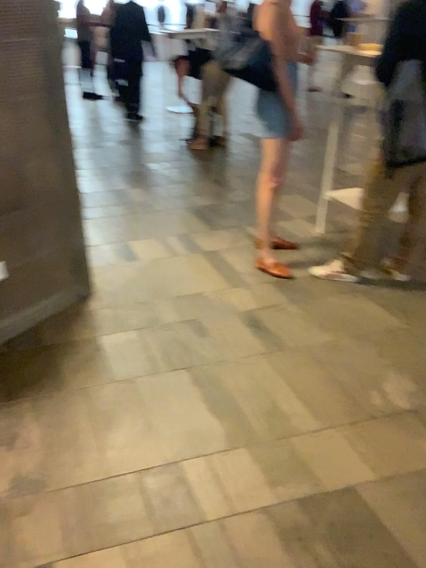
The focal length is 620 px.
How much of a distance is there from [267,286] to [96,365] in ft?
3.95

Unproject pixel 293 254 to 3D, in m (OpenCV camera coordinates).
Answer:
(0.51, -0.18, 3.96)

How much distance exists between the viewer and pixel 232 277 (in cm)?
371

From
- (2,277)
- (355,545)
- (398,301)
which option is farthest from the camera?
(398,301)

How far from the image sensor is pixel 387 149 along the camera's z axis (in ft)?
10.3

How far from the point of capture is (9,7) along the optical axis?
2.70m

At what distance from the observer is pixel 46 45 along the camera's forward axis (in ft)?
9.57

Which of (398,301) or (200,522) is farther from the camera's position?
(398,301)

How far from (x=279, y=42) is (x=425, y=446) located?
2.28 metres

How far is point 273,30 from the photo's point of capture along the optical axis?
11.2 ft

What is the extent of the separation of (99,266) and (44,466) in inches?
76.9

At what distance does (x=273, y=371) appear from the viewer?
2.73 meters

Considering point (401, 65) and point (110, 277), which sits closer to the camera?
point (401, 65)

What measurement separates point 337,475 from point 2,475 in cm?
116

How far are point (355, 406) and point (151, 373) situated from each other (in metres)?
0.88

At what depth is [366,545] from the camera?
1.81 m

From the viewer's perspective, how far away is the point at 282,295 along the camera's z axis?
3.47 metres

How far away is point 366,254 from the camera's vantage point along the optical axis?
3.55 metres

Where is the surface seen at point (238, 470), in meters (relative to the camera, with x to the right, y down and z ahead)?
(0.09, 0.65, 2.13)

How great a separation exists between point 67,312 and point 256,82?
1.71 meters

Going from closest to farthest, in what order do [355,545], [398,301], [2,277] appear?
[355,545] → [2,277] → [398,301]

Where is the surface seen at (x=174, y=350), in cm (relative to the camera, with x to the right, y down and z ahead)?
(-18, 32, 292)
